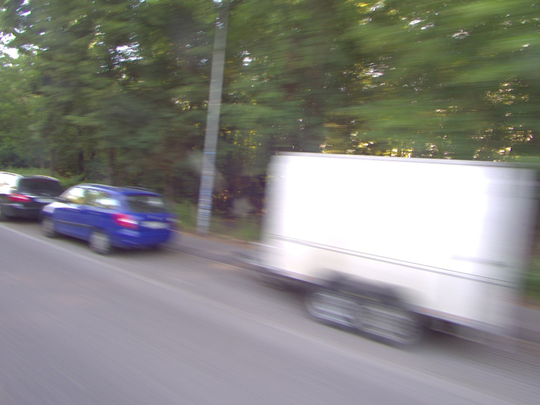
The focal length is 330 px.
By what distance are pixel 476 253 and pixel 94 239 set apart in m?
7.50

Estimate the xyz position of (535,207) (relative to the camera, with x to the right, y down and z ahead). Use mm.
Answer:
(5215, 100, 6367)

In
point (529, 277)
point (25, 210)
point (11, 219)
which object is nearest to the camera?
point (529, 277)

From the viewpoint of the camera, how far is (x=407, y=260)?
4288 mm

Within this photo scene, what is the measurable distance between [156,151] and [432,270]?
991 centimetres

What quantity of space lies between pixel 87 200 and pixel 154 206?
150 cm

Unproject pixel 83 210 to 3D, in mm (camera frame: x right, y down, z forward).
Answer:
(-4381, 182, 8000)

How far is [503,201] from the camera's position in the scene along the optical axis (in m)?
3.74

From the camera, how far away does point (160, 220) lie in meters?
7.83

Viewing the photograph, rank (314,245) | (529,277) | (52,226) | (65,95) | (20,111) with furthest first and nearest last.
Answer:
1. (20,111)
2. (65,95)
3. (52,226)
4. (529,277)
5. (314,245)

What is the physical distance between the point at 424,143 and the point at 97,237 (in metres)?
7.15

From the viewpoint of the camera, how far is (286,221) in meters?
5.34

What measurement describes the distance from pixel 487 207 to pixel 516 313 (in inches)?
138

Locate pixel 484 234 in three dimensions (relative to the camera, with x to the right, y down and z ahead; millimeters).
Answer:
(2526, 363, 3831)

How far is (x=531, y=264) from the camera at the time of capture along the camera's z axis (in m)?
7.00

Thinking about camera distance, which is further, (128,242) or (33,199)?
(33,199)

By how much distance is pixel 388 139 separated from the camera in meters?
6.34

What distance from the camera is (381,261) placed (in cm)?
445

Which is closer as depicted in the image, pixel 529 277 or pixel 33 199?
pixel 529 277

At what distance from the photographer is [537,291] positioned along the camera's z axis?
6.82 metres

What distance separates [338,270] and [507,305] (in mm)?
4207

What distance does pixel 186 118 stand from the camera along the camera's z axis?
11622mm
